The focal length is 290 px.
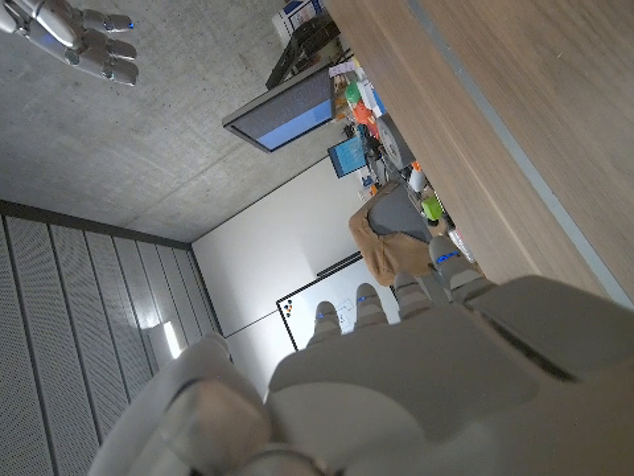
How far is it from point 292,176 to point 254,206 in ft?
1.396

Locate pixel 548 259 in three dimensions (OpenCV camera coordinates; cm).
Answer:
(24.4, 2.2, 34.1)

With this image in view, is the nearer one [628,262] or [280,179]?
[628,262]

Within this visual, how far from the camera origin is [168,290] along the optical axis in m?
2.092

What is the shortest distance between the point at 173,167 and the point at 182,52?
68.6 centimetres

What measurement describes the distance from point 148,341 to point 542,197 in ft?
6.516

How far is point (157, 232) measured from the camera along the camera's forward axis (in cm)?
220.7

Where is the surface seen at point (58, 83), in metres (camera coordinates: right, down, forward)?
(-0.949, -0.519, 0.999)

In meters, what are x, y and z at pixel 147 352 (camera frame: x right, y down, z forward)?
(-1.038, 0.641, 1.652)

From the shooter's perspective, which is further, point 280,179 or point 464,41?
point 280,179

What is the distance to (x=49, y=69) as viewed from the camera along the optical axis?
37.20 inches

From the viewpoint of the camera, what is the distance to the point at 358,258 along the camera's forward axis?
2.065m

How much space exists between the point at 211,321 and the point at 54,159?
1572 mm

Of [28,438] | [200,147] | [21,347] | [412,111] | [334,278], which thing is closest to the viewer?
[412,111]

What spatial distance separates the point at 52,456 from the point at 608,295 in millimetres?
1635

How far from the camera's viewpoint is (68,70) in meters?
0.980

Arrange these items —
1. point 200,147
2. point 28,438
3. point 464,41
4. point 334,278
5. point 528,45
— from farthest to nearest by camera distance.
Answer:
point 334,278 > point 200,147 > point 28,438 > point 464,41 > point 528,45

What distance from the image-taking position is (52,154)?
1206mm

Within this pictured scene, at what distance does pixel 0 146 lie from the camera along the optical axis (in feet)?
3.475

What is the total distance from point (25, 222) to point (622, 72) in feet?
6.511

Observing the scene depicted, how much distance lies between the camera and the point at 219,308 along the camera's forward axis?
2494 millimetres

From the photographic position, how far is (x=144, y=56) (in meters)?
1.088

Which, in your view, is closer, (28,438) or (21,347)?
(28,438)
